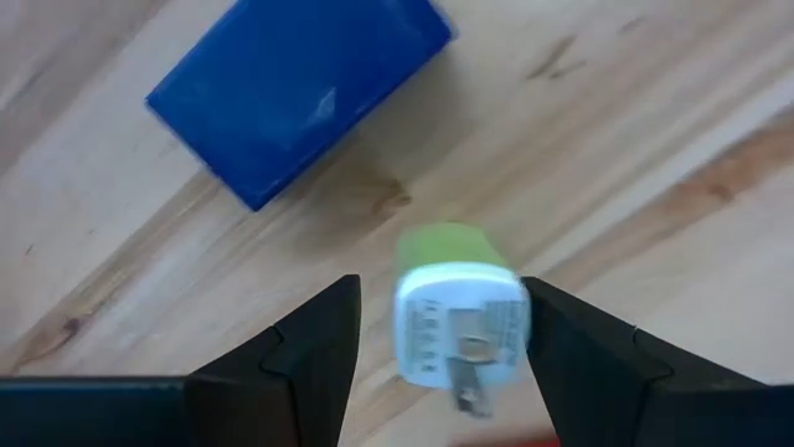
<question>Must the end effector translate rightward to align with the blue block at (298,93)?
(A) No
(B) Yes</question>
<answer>A</answer>
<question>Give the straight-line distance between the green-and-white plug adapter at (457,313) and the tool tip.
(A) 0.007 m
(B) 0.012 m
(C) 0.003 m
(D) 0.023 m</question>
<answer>D</answer>
